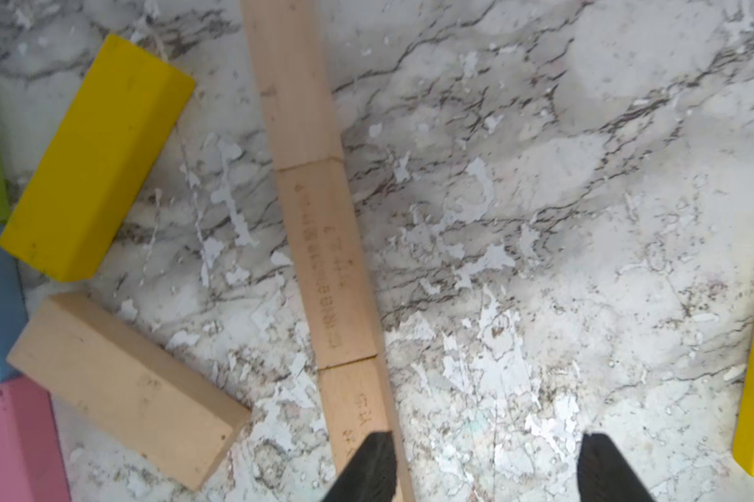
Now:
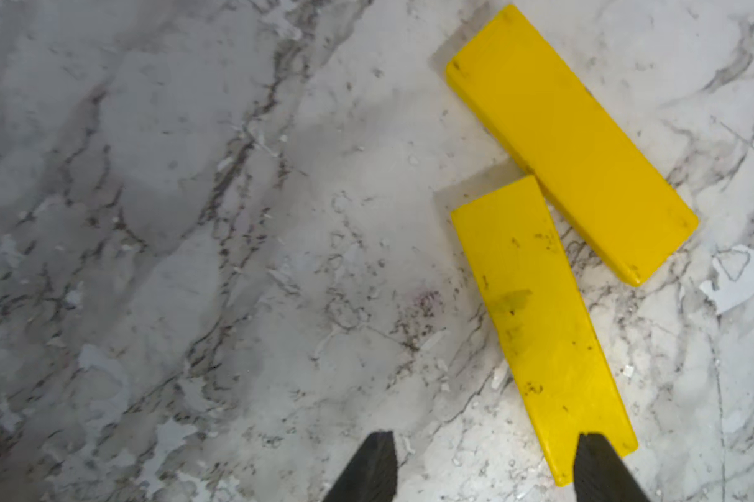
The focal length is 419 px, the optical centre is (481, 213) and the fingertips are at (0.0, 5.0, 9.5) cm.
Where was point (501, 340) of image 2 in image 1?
out of view
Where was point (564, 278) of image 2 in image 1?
out of view
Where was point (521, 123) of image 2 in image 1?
out of view
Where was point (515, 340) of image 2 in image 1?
out of view
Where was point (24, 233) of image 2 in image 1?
[485, 59]
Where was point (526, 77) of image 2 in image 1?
out of view
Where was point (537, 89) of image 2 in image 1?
out of view
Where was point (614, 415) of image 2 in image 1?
out of view
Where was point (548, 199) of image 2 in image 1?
out of view
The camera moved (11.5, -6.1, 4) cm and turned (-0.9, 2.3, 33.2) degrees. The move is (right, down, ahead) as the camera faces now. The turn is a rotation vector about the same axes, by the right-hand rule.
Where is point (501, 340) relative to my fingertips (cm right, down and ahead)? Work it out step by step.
Match in image 1: out of view, so can't triangulate
Estimated depth ~ 13.5 cm
Right of the camera ~ 0.6 cm
Down from the camera ~ 3.8 cm
Offset = (right, down, depth) - fingertips = (0.6, 3.8, 13.5) - (0.0, 5.0, 9.5) = (0.6, -1.2, 4.0) cm
Is that point where the fingertips would close? no
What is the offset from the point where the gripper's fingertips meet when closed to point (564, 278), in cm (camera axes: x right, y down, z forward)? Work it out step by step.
Match in image 1: out of view, so can't triangulate
Estimated depth ~ 13.7 cm
Right of the camera = (x - centre x) * depth / focal length = (564 - 481) * 13.7 / 419 = 2.7 cm
Down from the camera = (y - centre y) * depth / focal length = (278 - 213) * 13.7 / 419 = 2.1 cm
Offset = (right, down, depth) - fingertips = (2.7, 2.1, 13.7) - (0.0, 5.0, 9.5) = (2.7, -2.9, 4.2) cm
Is that point where the fingertips would close? no
